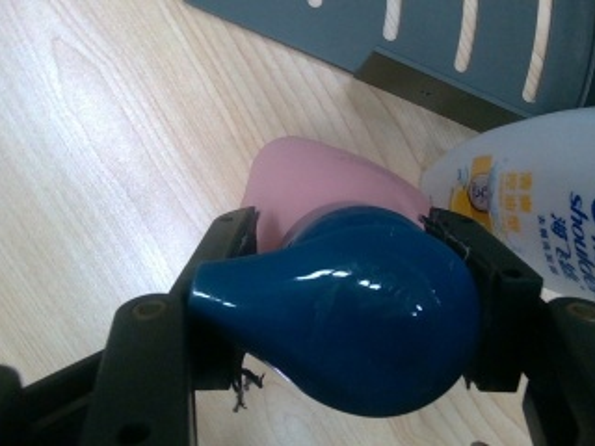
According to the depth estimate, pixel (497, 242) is 88 mm from the camera.
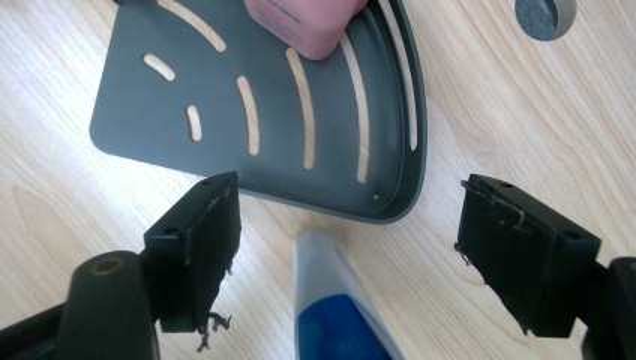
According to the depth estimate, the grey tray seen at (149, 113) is 227 mm from the camera.
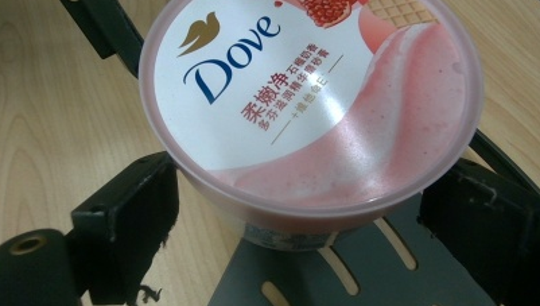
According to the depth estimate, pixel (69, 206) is 183 mm from the camera.
